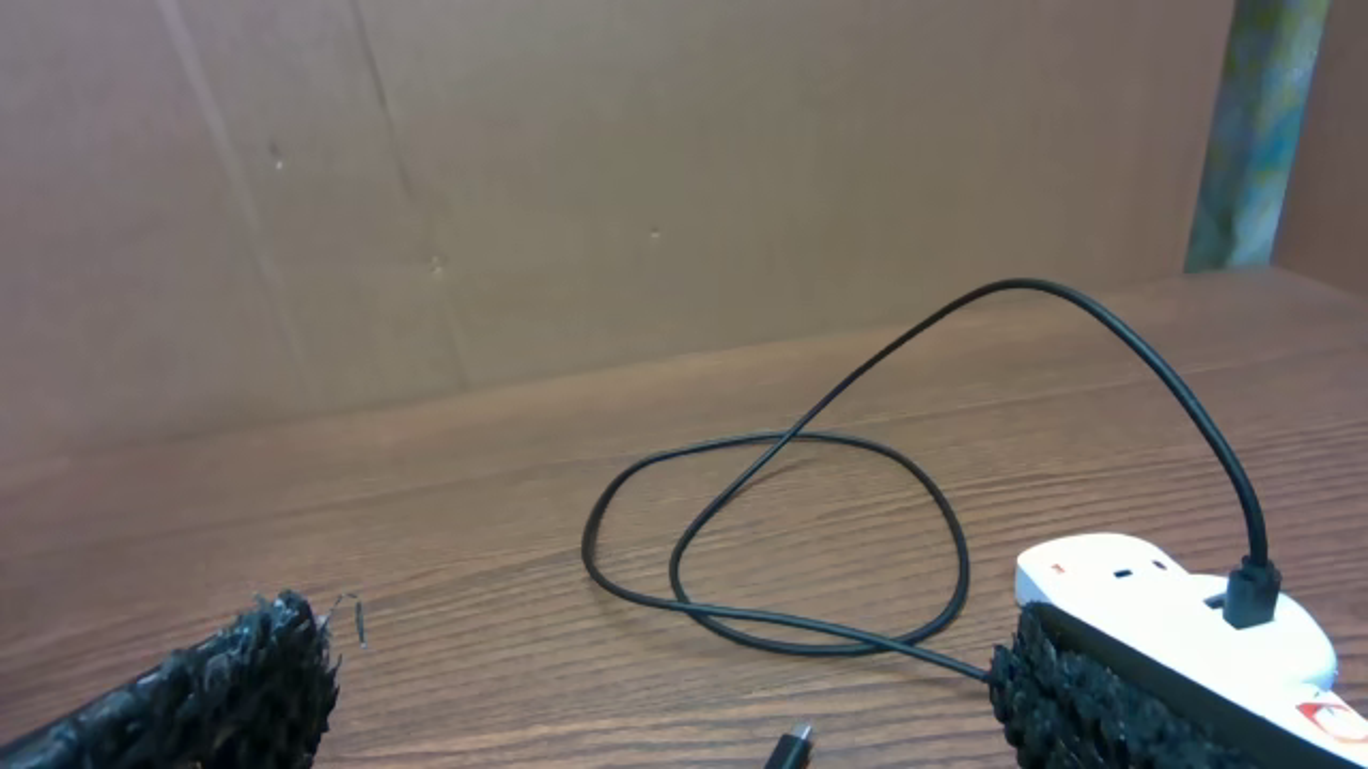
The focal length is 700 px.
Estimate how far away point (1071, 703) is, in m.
0.08
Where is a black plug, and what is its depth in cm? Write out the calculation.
Pixel: (1255, 579)
Opposite edges: (1242, 627), (1259, 567)
Size in the image = √((1259 - 1242)² + (627 - 567)²) = 62 px
Physical size ≈ 1.4 cm
Depth = focal length × physical size / size in the image = 700 × 1.4 / 62 = 15.8 cm
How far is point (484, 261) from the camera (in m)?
0.59
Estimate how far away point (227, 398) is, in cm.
63.2
